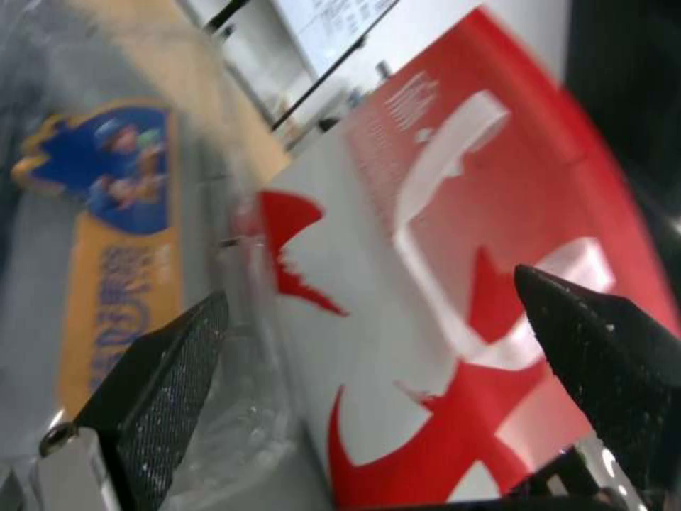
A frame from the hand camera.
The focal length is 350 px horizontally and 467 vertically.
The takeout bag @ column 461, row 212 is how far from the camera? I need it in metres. 0.253 metres.
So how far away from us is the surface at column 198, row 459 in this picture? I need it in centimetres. 20.0 centimetres.
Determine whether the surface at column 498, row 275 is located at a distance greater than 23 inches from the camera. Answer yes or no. No.
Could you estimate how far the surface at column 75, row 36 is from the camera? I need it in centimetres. 26.8 centimetres.
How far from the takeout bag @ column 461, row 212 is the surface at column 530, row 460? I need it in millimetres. 152 millimetres.
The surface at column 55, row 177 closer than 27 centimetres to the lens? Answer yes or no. Yes.
